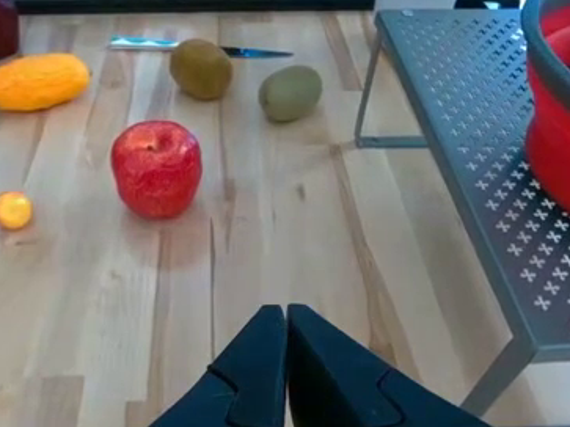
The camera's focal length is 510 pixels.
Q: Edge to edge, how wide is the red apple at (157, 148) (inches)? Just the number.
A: 2.8
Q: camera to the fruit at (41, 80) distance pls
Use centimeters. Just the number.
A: 52.8
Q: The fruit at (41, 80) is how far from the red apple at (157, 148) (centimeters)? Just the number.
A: 20.7
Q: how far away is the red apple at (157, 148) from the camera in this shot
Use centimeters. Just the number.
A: 40.8
